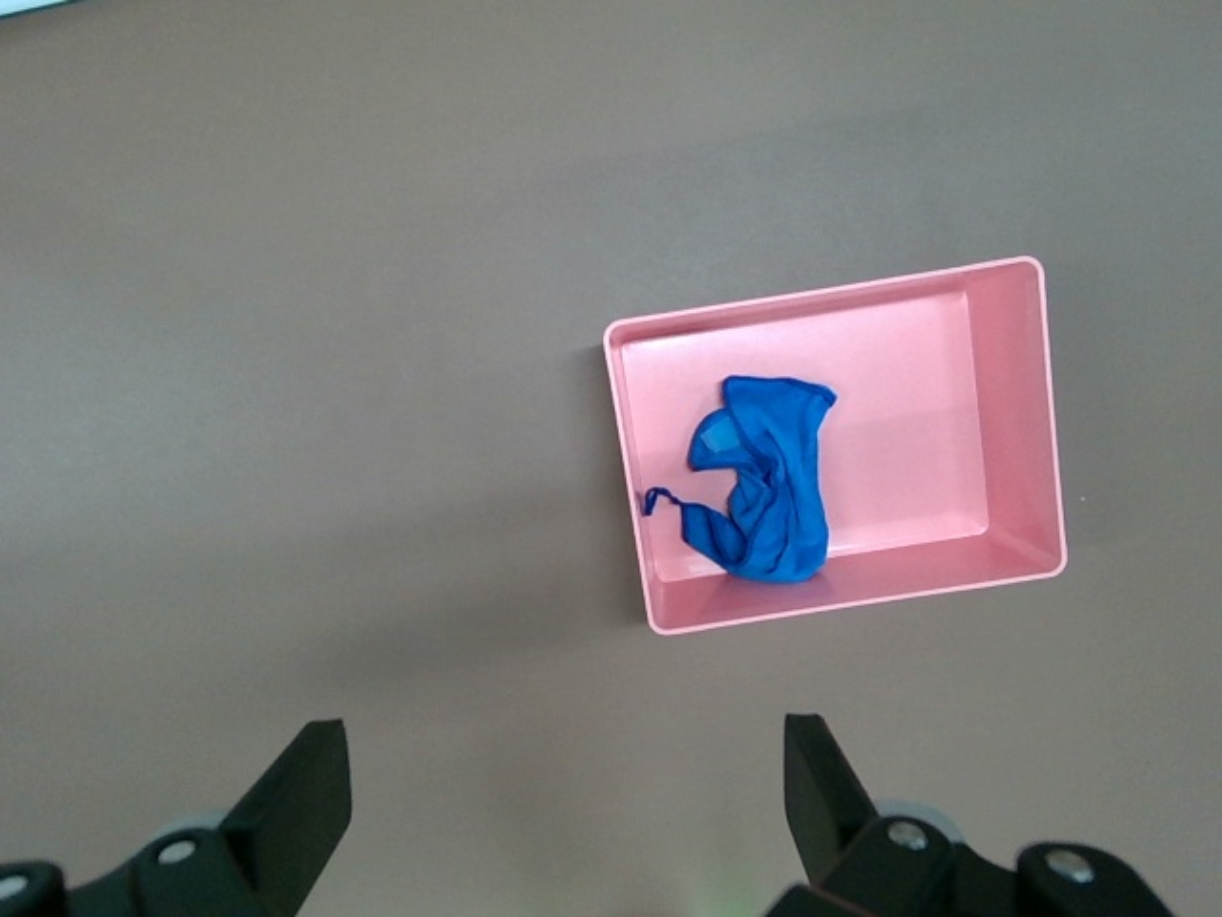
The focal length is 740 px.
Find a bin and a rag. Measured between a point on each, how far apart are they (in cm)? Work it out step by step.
Bin: at (1012, 411), depth ≈ 59.5 cm
Rag: at (764, 501), depth ≈ 62.6 cm
Offset across the image ≈ 20.9 cm
Depth offset = 62.6 - 59.5 = 3.1 cm
Straight-line distance = √(offset across the image² + depth offset²) = √(20.9² + 3.1²) = 21.1 cm
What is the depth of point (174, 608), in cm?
67.8
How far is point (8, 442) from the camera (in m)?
0.660
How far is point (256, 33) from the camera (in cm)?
60.7
